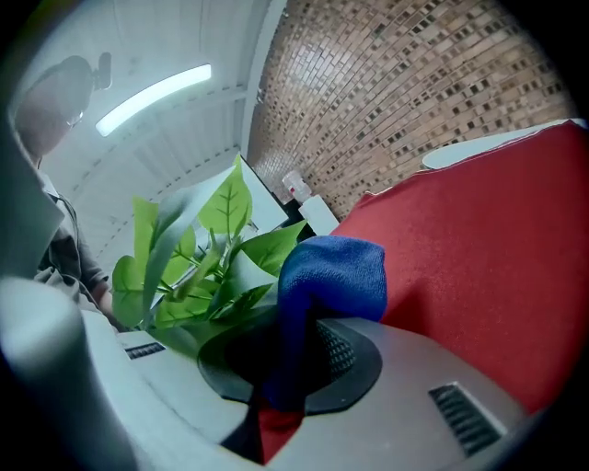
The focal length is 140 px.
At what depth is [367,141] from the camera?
1.10 metres

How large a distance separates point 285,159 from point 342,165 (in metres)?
1.11

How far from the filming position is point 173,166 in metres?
2.27

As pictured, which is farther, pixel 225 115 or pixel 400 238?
pixel 225 115

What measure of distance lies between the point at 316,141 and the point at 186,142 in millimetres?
2510

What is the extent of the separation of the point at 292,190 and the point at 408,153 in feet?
5.14

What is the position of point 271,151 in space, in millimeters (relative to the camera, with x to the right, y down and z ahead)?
(-395, -1604, 2352)

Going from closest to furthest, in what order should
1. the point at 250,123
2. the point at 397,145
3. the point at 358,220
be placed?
1. the point at 358,220
2. the point at 397,145
3. the point at 250,123

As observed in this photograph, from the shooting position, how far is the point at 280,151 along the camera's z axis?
217.8 centimetres

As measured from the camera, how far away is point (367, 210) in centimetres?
37.3

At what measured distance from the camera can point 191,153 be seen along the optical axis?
7.848ft

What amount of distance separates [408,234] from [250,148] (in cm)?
348.1

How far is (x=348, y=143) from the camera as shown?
127.0cm

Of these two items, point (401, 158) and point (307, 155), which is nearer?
point (401, 158)

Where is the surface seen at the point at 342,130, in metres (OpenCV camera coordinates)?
(0.532, -1.122, 1.204)

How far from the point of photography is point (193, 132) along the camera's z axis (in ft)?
6.38

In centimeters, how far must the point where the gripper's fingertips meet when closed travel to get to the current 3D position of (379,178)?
163.1

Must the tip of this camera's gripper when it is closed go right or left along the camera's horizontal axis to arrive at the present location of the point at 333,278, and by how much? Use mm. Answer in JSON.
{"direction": "right", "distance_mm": 36}

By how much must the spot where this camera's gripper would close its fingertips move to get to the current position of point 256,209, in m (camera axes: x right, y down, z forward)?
(-0.568, -0.496, 2.063)

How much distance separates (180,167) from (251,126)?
186.3 cm

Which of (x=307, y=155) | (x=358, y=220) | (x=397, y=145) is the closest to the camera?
(x=358, y=220)

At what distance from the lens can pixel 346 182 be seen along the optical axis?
1635mm

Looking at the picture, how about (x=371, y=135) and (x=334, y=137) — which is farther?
(x=334, y=137)

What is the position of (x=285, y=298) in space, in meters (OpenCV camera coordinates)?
(-0.005, 0.045, 0.096)

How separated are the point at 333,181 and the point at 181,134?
280.7 centimetres

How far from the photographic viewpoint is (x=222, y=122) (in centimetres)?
222.6
